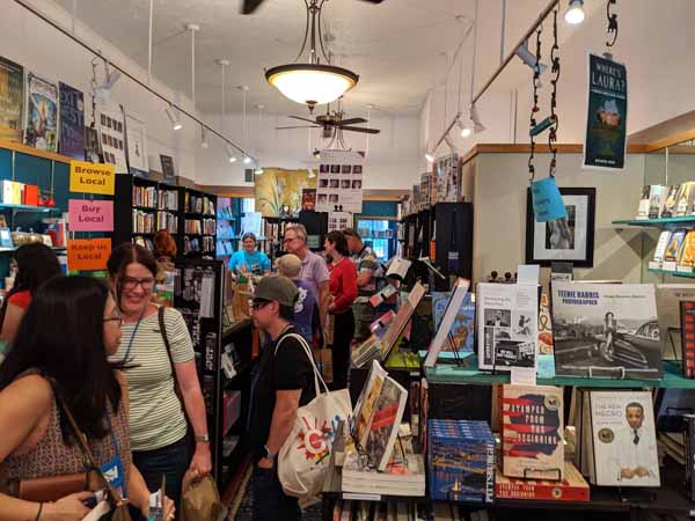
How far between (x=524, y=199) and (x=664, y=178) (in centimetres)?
113

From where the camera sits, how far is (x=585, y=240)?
14.7ft

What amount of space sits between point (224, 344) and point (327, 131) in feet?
17.4

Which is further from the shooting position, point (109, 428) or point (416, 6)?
point (416, 6)

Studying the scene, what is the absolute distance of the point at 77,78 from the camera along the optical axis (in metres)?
7.15

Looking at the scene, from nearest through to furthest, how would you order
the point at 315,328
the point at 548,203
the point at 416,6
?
the point at 548,203 → the point at 315,328 → the point at 416,6

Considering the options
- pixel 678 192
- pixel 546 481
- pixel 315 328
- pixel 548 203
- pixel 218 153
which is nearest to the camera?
pixel 546 481

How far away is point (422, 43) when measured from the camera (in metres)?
7.62

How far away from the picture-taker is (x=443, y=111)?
10.1 metres

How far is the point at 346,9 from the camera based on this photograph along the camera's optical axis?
6477mm

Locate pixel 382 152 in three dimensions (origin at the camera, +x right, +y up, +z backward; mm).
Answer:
(843, 2583, -13031)

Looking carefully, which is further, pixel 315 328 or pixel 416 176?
pixel 416 176

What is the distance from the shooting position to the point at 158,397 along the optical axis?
7.55ft

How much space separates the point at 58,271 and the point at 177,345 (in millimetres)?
1045

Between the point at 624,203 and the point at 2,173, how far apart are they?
5726 millimetres

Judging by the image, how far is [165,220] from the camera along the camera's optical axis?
8.83 meters

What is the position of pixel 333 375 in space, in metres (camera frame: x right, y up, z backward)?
(-0.16, -1.26, -5.99)

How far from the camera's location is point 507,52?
300 inches

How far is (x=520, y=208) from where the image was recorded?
4543mm

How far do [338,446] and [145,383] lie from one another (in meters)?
0.84

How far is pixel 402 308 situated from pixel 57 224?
4.72 m

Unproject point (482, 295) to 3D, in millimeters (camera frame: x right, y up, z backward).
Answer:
(513, -134, -2076)

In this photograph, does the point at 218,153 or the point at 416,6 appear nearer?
the point at 416,6
